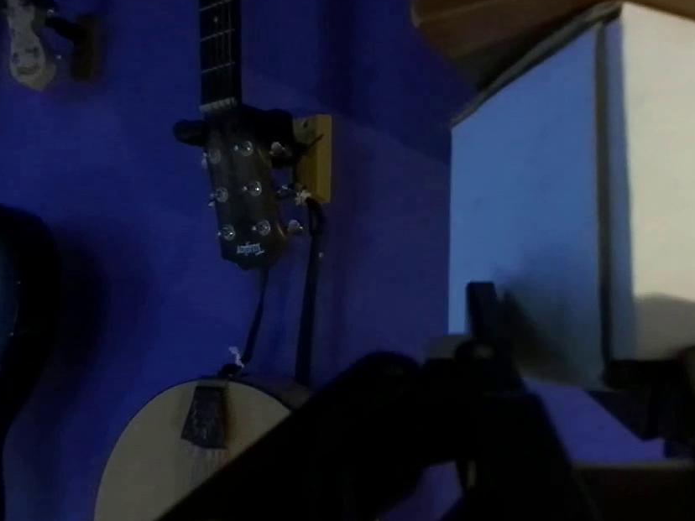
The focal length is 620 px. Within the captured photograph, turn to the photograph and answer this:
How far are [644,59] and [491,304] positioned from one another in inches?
2.63

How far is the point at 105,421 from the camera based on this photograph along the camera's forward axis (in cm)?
70.8

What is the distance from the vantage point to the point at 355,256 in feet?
1.938

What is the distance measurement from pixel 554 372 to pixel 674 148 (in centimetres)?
5.8

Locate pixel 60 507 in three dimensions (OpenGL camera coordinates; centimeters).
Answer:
(-30.8, -26.8, -71.3)

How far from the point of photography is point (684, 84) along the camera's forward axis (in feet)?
0.440

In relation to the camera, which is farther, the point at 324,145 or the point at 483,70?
the point at 324,145

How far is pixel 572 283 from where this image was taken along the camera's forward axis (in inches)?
5.48

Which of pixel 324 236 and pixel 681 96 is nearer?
pixel 681 96

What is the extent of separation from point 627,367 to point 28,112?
937 mm

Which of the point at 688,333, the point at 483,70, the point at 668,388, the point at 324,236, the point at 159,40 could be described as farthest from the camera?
the point at 159,40

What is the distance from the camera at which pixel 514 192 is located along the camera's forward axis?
6.47 inches

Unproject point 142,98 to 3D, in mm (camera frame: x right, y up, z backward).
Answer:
(-248, 199, -788)

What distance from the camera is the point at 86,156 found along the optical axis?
813 millimetres

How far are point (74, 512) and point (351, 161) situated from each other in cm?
47.9

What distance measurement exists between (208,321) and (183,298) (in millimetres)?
45

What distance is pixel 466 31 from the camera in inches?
5.87

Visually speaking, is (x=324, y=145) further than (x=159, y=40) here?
No

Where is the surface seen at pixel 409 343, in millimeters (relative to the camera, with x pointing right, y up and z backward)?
(56, -74, -548)

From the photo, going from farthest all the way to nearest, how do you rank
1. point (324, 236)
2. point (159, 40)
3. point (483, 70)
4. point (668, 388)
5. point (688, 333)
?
1. point (159, 40)
2. point (324, 236)
3. point (483, 70)
4. point (688, 333)
5. point (668, 388)

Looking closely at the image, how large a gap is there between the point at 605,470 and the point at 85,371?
0.732 m

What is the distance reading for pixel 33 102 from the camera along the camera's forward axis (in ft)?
2.916

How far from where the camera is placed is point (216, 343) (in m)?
0.654
